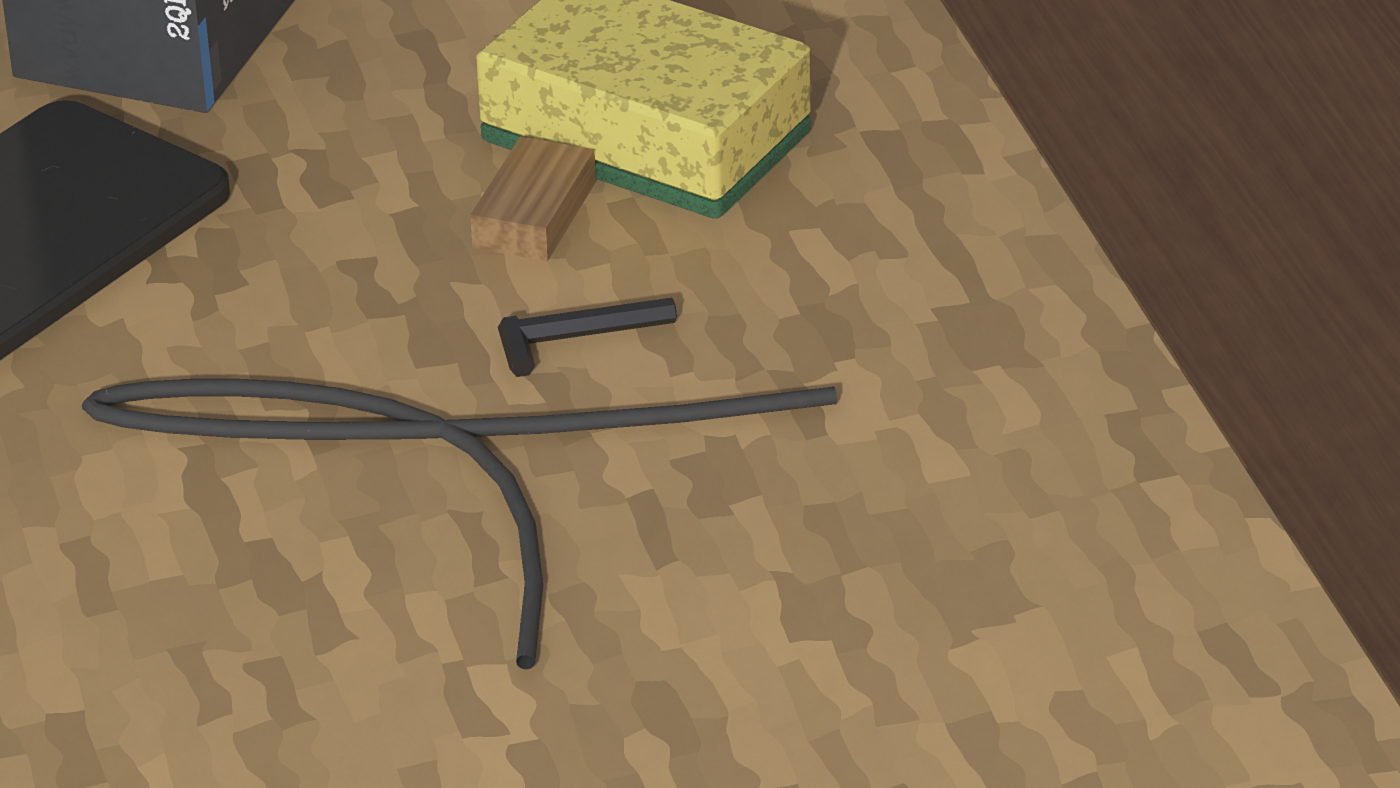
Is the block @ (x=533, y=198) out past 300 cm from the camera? no
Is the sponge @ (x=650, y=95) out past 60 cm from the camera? yes
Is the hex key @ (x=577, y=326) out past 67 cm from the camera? yes
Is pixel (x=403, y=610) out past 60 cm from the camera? yes
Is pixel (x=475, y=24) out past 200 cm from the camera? no
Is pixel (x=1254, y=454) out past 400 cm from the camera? no
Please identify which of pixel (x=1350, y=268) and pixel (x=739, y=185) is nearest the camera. pixel (x=739, y=185)
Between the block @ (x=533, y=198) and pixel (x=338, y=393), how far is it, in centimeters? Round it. 10 cm
